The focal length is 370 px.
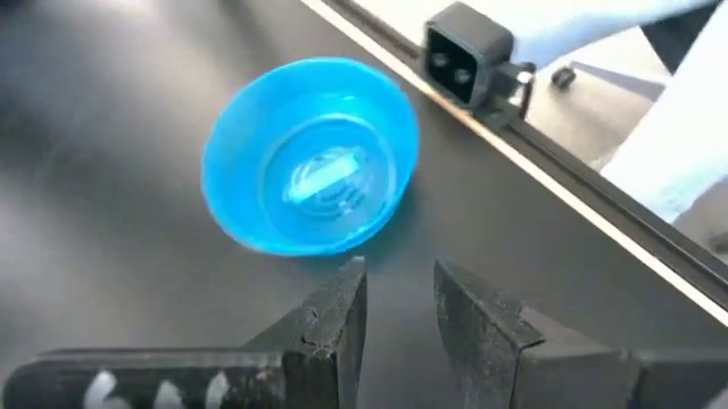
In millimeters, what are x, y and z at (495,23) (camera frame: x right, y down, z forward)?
(70, -100, 198)

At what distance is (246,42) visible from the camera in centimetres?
29.6

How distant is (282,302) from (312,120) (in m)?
0.120

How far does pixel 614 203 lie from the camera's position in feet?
0.681

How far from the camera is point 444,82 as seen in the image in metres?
0.232

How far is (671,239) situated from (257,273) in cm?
23.3

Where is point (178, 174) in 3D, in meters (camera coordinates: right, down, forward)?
(-0.133, -0.024, 0.259)

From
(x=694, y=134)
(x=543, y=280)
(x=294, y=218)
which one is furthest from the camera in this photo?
(x=694, y=134)

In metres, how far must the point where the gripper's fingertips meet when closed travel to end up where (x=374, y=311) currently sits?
0.104

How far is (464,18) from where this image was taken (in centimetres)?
20.2

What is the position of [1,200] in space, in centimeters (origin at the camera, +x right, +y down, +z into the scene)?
(-27.4, -0.6, 27.4)

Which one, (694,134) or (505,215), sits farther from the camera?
(694,134)

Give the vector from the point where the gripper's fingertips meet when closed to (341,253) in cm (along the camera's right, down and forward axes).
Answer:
(-2.5, 0.8, 11.1)

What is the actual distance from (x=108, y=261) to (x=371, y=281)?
0.176m

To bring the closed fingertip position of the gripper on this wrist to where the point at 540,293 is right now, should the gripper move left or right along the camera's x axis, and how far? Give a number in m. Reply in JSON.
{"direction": "right", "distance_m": 0.083}

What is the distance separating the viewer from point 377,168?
23.2 centimetres

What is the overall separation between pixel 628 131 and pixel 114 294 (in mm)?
1224

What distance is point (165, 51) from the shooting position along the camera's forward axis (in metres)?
0.306

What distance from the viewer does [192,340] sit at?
21.5 cm

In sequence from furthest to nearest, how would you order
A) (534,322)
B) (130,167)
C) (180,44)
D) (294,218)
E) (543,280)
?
1. (180,44)
2. (130,167)
3. (294,218)
4. (543,280)
5. (534,322)

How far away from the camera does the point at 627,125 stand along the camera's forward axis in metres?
1.031

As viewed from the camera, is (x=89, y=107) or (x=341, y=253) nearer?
(x=341, y=253)

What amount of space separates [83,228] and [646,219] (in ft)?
1.168

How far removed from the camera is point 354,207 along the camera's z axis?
8.94 inches

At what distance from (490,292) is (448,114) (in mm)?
184

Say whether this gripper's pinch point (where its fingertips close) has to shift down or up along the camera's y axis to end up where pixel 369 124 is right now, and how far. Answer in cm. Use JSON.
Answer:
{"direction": "up", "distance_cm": 7.3}

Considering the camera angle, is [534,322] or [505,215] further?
[505,215]
